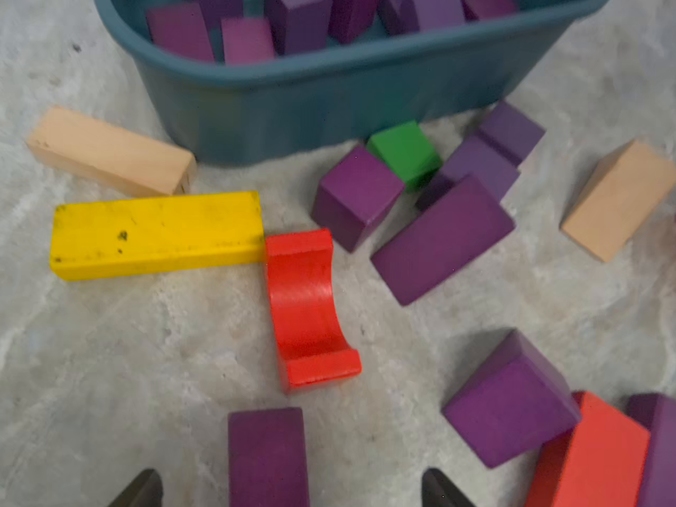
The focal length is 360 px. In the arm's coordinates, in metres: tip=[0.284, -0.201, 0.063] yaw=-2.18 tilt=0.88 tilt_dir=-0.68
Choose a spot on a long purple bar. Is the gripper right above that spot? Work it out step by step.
Long purple bar: pixel (269, 506)
Where the gripper would land: (285, 471)
Gap right in the image ≈ -0.005 m
Gap up in the image ≈ -0.010 m
Image right, in the arm's axes = (cos(yaw), sin(yaw)) = (cos(-2.18), sin(-2.18)) = (-0.572, -0.820)
Image up, in the arm's axes = (-sin(yaw), cos(yaw)) = (0.820, -0.572)
Move = gap right × image right + gap up × image up = -0.005 × (-0.572, -0.820) + (-0.010) × (0.820, -0.572) = (-0.005, 0.010) m
New position = tip + move = (0.284, -0.201) + (-0.005, 0.010) = (0.279, -0.191) m
Distance to move = √((-0.005)² + 0.010²) = 0.011 m
Lined up (within 0.02 m)? 0.011 < 0.02, so yes
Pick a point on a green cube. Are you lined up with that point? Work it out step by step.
Green cube: pixel (405, 152)
Where the gripper would land: (285, 471)
Gap right in the image ≈ 0.060 m
Gap up in the image ≈ 0.137 m
Image right, in the arm's axes = (cos(yaw), sin(yaw)) = (cos(-2.18), sin(-2.18)) = (-0.572, -0.820)
Image up, in the arm's axes = (-sin(yaw), cos(yaw)) = (0.820, -0.572)
Move = gap right × image right + gap up × image up = 0.060 × (-0.572, -0.820) + 0.137 × (0.820, -0.572) = (0.078, -0.128) m
New position = tip + move = (0.284, -0.201) + (0.078, -0.128) = (0.362, -0.329) m
Distance to move = √(0.078² + (-0.128)²) = 0.150 m
Lined up (within 0.02 m)? 0.150 ≥ 0.02, so no
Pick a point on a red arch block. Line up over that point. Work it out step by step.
Red arch block: pixel (306, 310)
Where the gripper would land: (285, 471)
Gap right in the image ≈ 0.008 m
Gap up in the image ≈ 0.057 m
Image right, in the arm's axes = (cos(yaw), sin(yaw)) = (cos(-2.18), sin(-2.18)) = (-0.572, -0.820)
Image up, in the arm's axes = (-sin(yaw), cos(yaw)) = (0.820, -0.572)
Move = gap right × image right + gap up × image up = 0.008 × (-0.572, -0.820) + 0.057 × (0.820, -0.572) = (0.042, -0.039) m
New position = tip + move = (0.284, -0.201) + (0.042, -0.039) = (0.326, -0.240) m
Distance to move = √(0.042² + (-0.039)²) = 0.057 m
Already lined up (within 0.02 m)? 0.057 ≥ 0.02, so no
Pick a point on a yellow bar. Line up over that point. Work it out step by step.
Yellow bar: pixel (155, 236)
Where the gripper would land: (285, 471)
Gap right in the image ≈ -0.057 m
Gap up in the image ≈ 0.086 m
Image right, in the arm's axes = (cos(yaw), sin(yaw)) = (cos(-2.18), sin(-2.18)) = (-0.572, -0.820)
Image up, in the arm's axes = (-sin(yaw), cos(yaw)) = (0.820, -0.572)
Move = gap right × image right + gap up × image up = -0.057 × (-0.572, -0.820) + 0.086 × (0.820, -0.572) = (0.103, -0.002) m
New position = tip + move = (0.284, -0.201) + (0.103, -0.002) = (0.387, -0.203) m
Distance to move = √(0.103² + (-0.002)²) = 0.103 m
Already lined up (within 0.02 m)? 0.103 ≥ 0.02, so no
